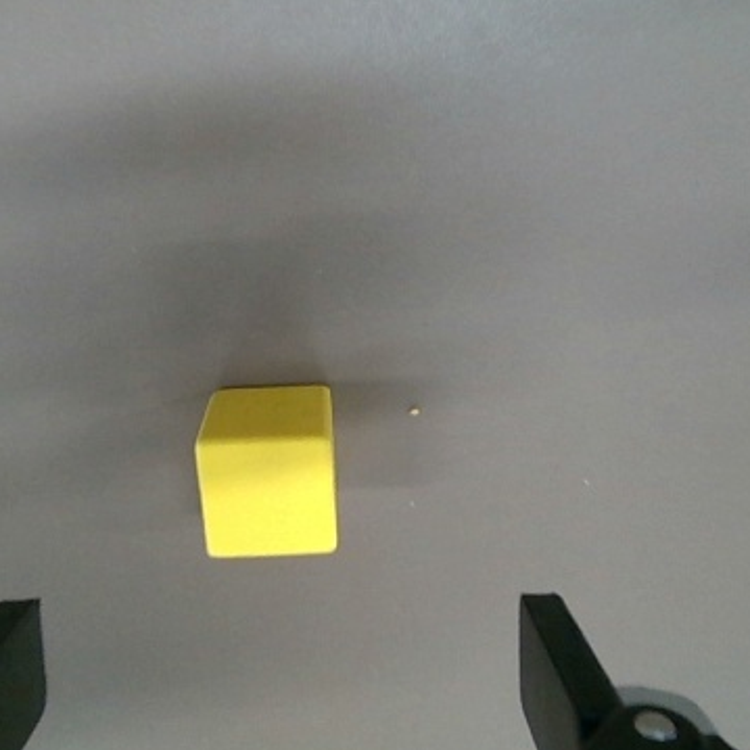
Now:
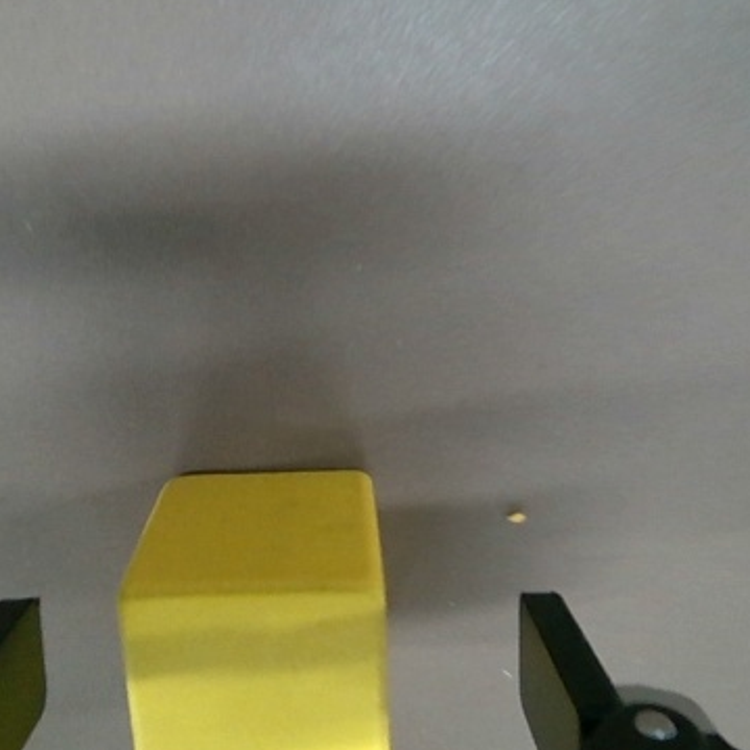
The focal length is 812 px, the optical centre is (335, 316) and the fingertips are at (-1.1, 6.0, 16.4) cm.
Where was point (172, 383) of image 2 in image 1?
[213, 313]
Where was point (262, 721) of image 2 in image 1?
[271, 508]
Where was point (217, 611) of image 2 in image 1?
[247, 450]
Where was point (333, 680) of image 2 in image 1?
[307, 486]
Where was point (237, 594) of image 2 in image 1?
[257, 442]
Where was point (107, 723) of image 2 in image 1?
[180, 536]
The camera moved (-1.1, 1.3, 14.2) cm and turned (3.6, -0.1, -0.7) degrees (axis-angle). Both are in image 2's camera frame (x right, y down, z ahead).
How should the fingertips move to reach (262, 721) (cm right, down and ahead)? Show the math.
Same point in image 1: (271, 508)
Lens distortion: small
Corrected for the turn = (271, 508) rotated by (-3.6, 0.1, 0.7) degrees = (269, 562)
Disparity in y = 562 - 721 = -159 px
Pixels from centre = 562 - 316 = 246 px
Depth = (focal length * move down - pixels from centre * move ahead) / disparity = (812 * 1.3 - 246 * 14.2) / (-159) = (1055.6 - 3493.2) / (-159) = -2437.6 / (-159) = 15.3 cm
Right of the camera = (x - centre x) * depth / focal length = (262 - 335) * 15.3 / 812 = -1.4 cm
Down from the camera = (y - centre y) * depth / focal length = (721 - 316) * 15.3 / 812 = 7.6 cm
From the fingertips = (right, down, depth) - fingertips = (-1.4, 7.6, 15.3) - (-1.1, 6.0, 16.4) = (-0.3, 1.6, -1.1) cm
If I closed now, would that point be between the fingertips? maybe
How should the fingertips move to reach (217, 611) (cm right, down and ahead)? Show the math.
Same point in image 1: (247, 450)
Lens distortion: small
Corrected for the turn = (247, 450) rotated by (-3.6, 0.1, 0.7) degrees = (245, 502)
Disparity in y = 502 - 611 = -109 px
Pixels from centre = 502 - 316 = 186 px
Depth = (focal length * move down - pixels from centre * move ahead) / disparity = (812 * 1.3 - 186 * 14.2) / (-109) = (1055.6 - 2641.2) / (-109) = -1585.6 / (-109) = 14.5 cm
Right of the camera = (x - centre x) * depth / focal length = (217 - 335) * 14.5 / 812 = -2.1 cm
Down from the camera = (y - centre y) * depth / focal length = (611 - 316) * 14.5 / 812 = 5.3 cm
From the fingertips = (right, down, depth) - fingertips = (-2.1, 5.3, 14.5) - (-1.1, 6.0, 16.4) = (-1.0, -0.7, -1.9) cm
If I closed now, would that point be between the fingertips? yes
